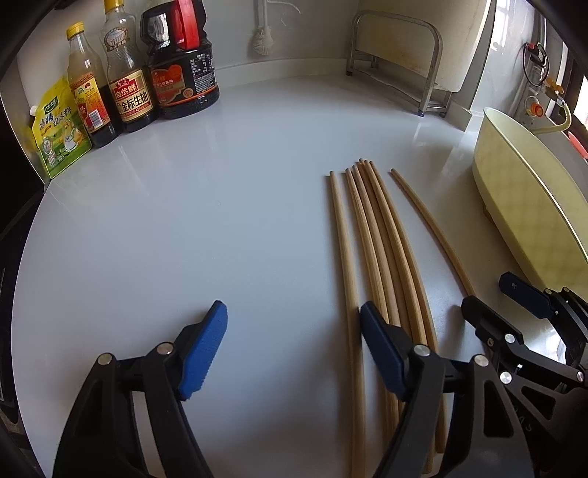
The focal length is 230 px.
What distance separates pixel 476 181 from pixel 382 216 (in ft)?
0.467

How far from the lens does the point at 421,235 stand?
6.04 inches

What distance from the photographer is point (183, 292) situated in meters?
0.129

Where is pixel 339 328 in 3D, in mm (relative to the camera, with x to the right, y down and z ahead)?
(26, 46, 119)

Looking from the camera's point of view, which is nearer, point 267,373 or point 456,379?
point 456,379

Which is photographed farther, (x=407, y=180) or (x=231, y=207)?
(x=407, y=180)

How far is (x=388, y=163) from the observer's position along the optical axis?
0.654 ft

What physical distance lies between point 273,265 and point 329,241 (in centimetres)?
4.1

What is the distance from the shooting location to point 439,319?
0.119 metres

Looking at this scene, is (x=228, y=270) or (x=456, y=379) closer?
(x=456, y=379)

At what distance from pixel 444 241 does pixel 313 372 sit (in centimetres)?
13.6

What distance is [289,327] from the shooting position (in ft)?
0.393

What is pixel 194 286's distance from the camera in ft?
0.431

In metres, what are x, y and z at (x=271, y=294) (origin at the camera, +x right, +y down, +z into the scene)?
(-0.013, 0.028, 0.130)

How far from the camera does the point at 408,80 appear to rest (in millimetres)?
312

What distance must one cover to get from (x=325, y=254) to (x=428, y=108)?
331 mm

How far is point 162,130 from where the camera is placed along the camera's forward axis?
9.76 inches

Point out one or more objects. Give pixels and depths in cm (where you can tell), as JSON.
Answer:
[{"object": "metal rack", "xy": [397, 59]}, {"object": "glossy white countertop", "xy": [184, 228], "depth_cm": 15.6}, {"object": "yellow seasoning pouch", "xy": [59, 132]}]
